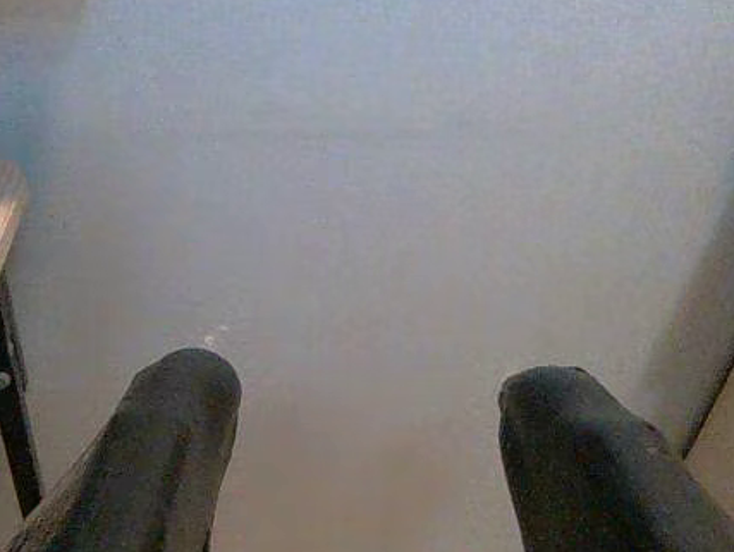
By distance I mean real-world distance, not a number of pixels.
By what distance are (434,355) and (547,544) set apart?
628mm

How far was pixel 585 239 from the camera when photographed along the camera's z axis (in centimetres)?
67.7

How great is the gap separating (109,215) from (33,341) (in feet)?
0.450

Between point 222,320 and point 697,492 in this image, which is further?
point 222,320

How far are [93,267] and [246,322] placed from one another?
142 mm

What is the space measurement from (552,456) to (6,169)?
0.434 metres

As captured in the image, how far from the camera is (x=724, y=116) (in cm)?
64.1

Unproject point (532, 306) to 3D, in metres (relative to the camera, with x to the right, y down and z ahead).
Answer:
(0.162, 0.032, 0.707)

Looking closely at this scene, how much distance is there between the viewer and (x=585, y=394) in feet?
0.294

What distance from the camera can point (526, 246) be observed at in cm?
66.2

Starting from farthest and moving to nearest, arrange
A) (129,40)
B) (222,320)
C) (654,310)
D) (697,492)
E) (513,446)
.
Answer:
(654,310) → (222,320) → (129,40) → (513,446) → (697,492)

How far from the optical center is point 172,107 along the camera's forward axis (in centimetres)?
50.3

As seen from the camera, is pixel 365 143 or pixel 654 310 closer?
pixel 365 143

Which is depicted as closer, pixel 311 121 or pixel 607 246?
pixel 311 121

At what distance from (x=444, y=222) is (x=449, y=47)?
150 mm

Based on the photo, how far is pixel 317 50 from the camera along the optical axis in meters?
0.512

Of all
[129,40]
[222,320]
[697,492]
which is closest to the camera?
[697,492]

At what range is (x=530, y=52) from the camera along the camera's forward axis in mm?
558

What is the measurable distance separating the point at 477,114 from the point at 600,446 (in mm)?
521

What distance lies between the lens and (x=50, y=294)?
1.817 feet

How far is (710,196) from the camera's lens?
2.260ft

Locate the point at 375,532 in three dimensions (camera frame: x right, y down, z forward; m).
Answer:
(0.011, 0.320, 0.858)

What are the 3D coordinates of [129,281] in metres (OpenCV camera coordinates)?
(-0.196, 0.005, 0.570)
